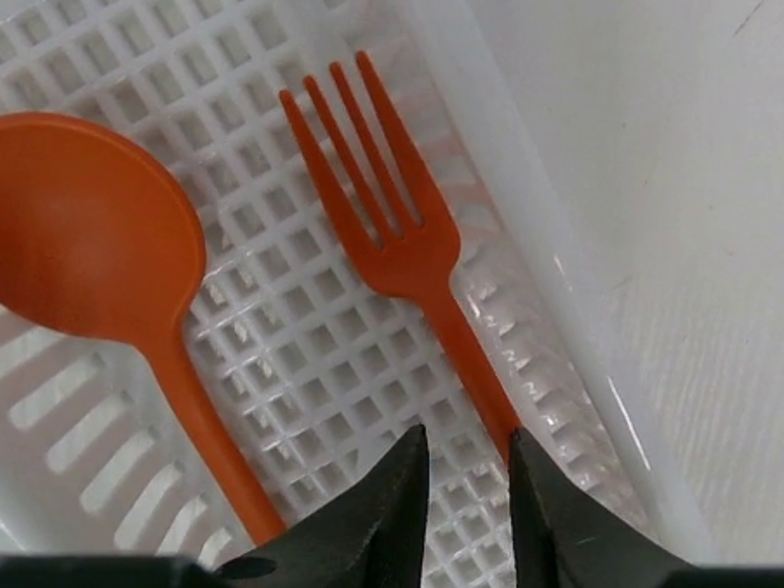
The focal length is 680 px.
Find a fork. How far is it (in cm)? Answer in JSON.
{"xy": [411, 254], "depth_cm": 14.0}
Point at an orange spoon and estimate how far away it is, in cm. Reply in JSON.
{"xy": [63, 220], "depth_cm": 11.7}
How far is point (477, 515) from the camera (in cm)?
16.5
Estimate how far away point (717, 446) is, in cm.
17.3
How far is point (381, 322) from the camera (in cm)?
14.7
